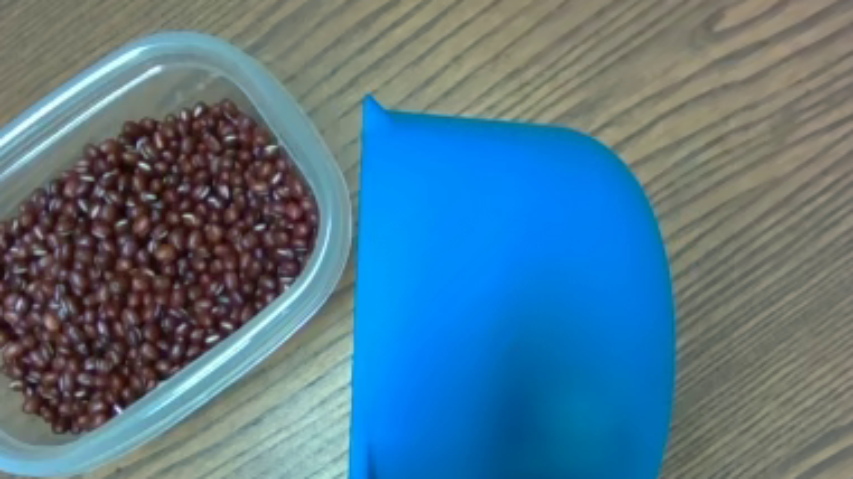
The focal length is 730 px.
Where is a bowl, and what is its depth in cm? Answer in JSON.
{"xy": [180, 68], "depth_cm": 26.2}
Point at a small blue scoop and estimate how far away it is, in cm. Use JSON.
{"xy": [513, 368], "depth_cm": 9.5}
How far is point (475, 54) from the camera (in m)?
0.31
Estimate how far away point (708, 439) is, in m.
0.29
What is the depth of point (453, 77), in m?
0.31
